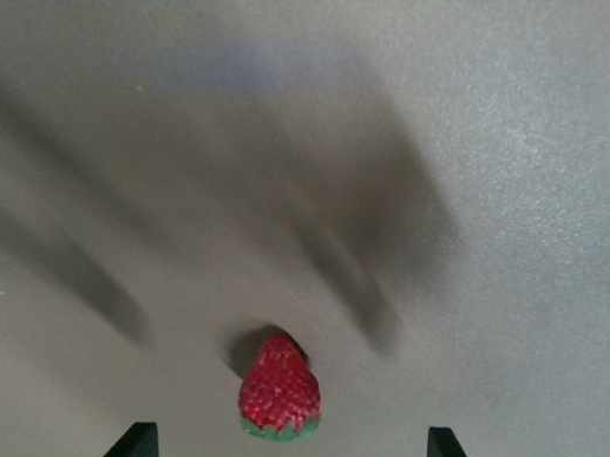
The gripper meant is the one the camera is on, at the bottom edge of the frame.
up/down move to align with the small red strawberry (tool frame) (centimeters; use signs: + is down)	-2.1
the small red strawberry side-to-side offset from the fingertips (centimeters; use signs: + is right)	-0.4
